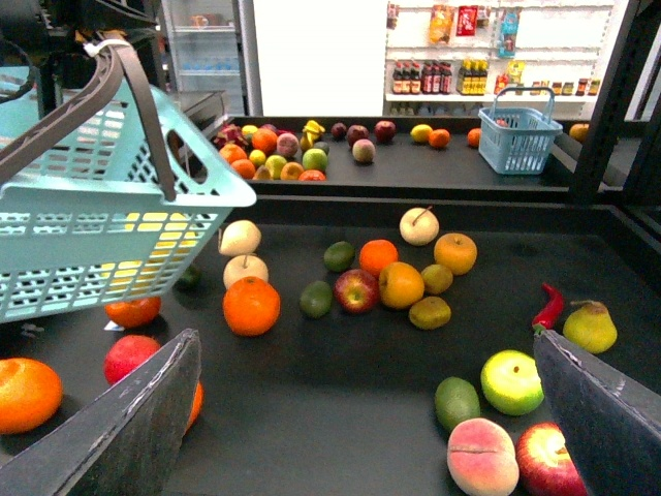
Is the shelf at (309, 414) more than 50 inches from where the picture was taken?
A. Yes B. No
B
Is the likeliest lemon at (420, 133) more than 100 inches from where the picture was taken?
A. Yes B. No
B
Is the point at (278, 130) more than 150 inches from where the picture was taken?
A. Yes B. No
B
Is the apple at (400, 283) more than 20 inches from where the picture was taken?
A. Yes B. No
A
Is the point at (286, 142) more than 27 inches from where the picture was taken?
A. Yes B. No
A
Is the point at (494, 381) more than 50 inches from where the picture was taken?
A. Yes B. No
B
